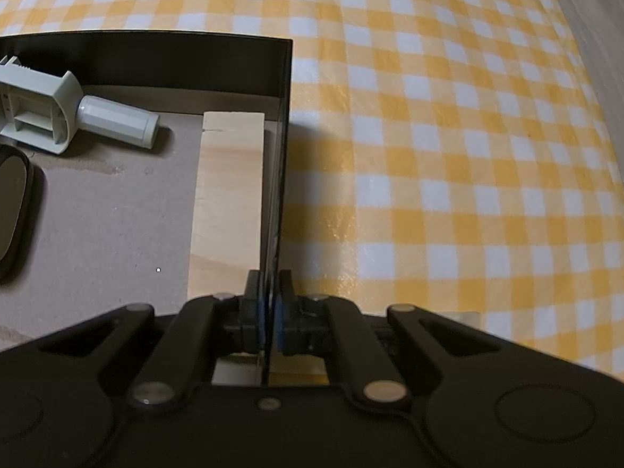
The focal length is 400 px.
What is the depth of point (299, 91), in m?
0.237
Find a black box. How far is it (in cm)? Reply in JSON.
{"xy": [182, 75], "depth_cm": 19.5}
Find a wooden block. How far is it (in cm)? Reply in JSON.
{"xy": [230, 175], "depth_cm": 19.4}
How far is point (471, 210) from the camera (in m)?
0.213
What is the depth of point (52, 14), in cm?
26.1
